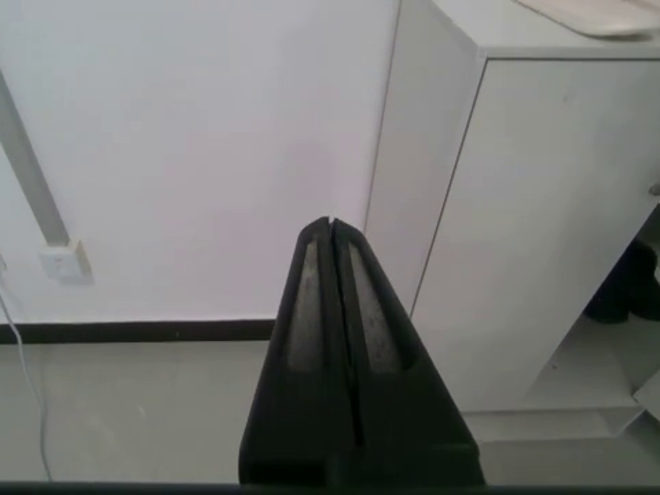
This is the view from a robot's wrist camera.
distance camera to pixel (619, 190) = 0.486m
pixel (110, 215) to pixel (398, 215) dist = 0.491m
lens-to-pixel (484, 180) distance = 0.449m
depth of pixel (110, 215) = 0.754m
camera depth of pixel (398, 215) = 0.618m
pixel (200, 393) camera depth = 0.917m
pixel (268, 245) depth (from camera) = 0.841m
d(pixel (619, 190), pixel (200, 393)) = 0.802m
